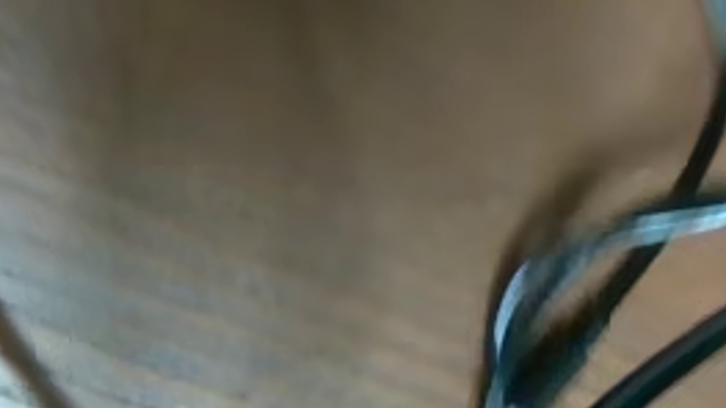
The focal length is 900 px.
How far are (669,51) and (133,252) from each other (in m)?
0.128

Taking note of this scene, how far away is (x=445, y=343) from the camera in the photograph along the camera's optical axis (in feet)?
0.647

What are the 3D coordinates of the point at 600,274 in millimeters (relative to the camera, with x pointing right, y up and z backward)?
(56, -17, -207)

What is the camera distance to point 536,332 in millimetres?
203

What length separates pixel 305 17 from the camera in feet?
0.609

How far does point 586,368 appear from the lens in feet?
0.681

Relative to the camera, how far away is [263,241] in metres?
0.185

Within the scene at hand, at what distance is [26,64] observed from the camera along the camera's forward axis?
0.172 meters

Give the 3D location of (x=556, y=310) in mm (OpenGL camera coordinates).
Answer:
(45, -25, -204)

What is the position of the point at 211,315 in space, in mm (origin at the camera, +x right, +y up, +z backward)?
(-30, -23, -183)

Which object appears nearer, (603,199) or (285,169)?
(285,169)

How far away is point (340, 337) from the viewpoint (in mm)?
191

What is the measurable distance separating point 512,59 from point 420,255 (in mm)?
47

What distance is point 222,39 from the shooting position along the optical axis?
0.182 m

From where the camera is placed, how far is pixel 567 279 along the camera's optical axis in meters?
0.205

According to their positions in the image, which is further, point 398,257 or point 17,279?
point 398,257

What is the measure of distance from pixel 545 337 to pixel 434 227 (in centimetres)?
3.8

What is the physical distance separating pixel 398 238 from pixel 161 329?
0.170ft

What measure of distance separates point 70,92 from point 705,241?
14.6 centimetres

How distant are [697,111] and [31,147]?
0.478ft
